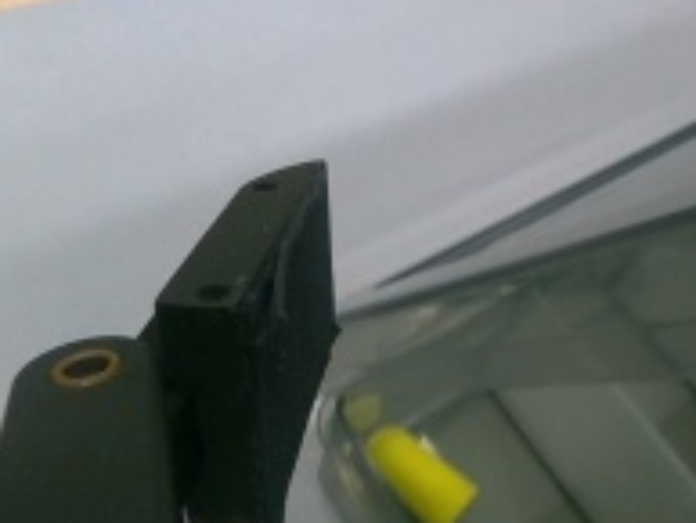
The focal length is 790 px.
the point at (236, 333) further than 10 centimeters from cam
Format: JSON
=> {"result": false}
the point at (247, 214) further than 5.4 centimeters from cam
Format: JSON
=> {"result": true}
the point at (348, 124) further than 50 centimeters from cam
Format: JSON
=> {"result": false}
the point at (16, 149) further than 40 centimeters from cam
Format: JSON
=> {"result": false}
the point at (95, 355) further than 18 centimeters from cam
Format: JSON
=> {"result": false}
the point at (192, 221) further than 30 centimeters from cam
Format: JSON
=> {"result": false}
